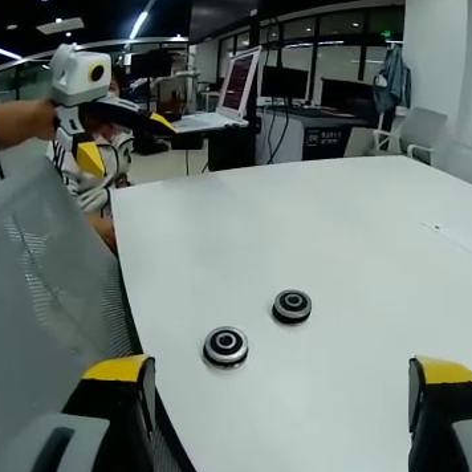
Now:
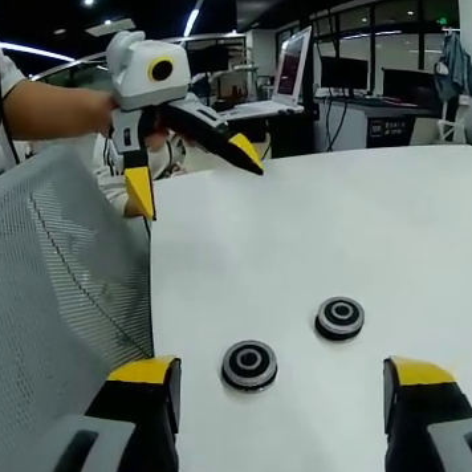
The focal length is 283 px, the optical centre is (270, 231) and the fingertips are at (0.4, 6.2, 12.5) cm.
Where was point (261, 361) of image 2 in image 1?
[236, 342]
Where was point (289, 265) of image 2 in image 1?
[244, 265]
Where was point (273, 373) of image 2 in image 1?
[245, 351]
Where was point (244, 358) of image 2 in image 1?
[222, 340]
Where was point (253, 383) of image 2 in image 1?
[231, 359]
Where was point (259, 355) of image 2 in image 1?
[234, 338]
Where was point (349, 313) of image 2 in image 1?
[299, 302]
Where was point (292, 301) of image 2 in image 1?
[249, 293]
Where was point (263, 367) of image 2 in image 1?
[237, 347]
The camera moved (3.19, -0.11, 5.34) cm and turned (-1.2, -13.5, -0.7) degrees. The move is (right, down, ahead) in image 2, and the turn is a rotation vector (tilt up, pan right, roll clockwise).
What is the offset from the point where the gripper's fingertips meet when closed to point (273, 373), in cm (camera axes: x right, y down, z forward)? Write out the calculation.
In image 1: (245, 351)
Lens distortion: too large to triangulate
Depth ≈ 19.5 cm
Right of the camera ≈ 0.2 cm
Down from the camera ≈ 10.8 cm
From the fingertips = (right, down, depth) - fingertips = (0.2, 10.8, 19.5) - (0.4, 6.2, 12.5) = (-0.2, 4.6, 7.0) cm
Would closing now pinch that exact spot? no
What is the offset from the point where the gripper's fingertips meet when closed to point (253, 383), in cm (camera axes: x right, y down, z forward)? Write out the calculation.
In image 1: (231, 359)
Lens distortion: too large to triangulate
Depth ≈ 18.7 cm
Right of the camera ≈ -1.3 cm
Down from the camera ≈ 11.3 cm
From the fingertips = (right, down, depth) - fingertips = (-1.3, 11.3, 18.7) - (0.4, 6.2, 12.5) = (-1.7, 5.1, 6.2) cm
Would closing now pinch that exact spot? no
